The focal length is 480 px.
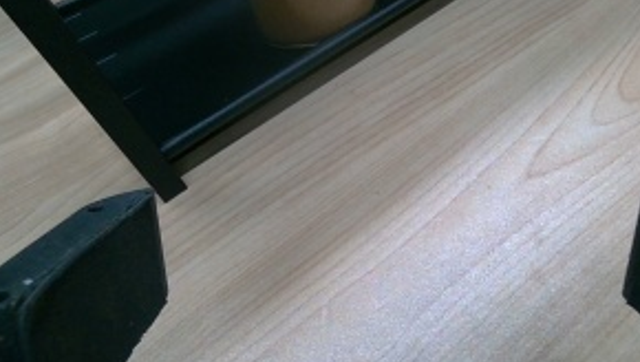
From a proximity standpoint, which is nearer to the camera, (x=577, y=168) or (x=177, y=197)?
(x=577, y=168)

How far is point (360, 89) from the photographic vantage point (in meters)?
0.156

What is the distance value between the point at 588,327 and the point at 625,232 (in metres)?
0.025

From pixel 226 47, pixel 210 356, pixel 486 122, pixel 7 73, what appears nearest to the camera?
pixel 210 356

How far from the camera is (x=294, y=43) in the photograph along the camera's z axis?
161 mm

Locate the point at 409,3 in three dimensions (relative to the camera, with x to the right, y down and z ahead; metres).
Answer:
(0.032, -0.063, 0.167)

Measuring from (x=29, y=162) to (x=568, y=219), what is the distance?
173 mm

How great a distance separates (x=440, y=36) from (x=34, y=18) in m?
0.121

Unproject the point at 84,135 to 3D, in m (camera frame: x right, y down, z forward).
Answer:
(-0.084, -0.016, 0.177)

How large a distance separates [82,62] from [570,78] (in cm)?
12.9

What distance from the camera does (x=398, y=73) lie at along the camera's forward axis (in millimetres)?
157

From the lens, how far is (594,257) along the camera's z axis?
9.6cm

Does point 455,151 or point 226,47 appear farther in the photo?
point 226,47

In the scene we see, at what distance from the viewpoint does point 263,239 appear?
123mm

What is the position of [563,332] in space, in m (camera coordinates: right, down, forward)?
(0.046, 0.029, 0.088)

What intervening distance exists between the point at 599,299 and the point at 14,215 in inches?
6.46

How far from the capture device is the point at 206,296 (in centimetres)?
11.5

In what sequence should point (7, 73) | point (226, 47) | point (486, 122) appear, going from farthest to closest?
point (7, 73) → point (226, 47) → point (486, 122)

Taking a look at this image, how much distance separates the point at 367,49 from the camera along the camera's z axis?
0.171 m

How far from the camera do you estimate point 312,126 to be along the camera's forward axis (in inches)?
5.86

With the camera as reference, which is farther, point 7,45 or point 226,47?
point 7,45

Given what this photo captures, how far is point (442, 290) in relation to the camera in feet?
0.330

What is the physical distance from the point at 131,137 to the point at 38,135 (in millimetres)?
84
